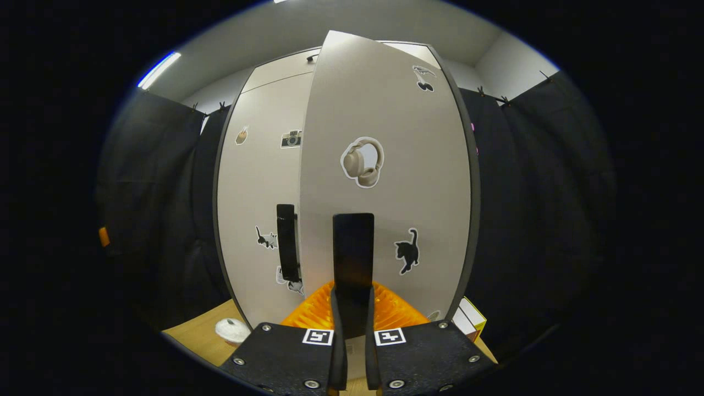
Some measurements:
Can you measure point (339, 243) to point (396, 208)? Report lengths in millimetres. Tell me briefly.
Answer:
It comes to 76 millimeters.
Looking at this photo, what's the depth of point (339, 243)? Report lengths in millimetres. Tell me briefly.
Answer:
It's roughly 140 millimeters from the lens.
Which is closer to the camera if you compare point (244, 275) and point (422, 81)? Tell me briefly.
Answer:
I'd say point (422, 81).
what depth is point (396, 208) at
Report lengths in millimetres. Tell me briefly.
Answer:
181 millimeters from the camera.
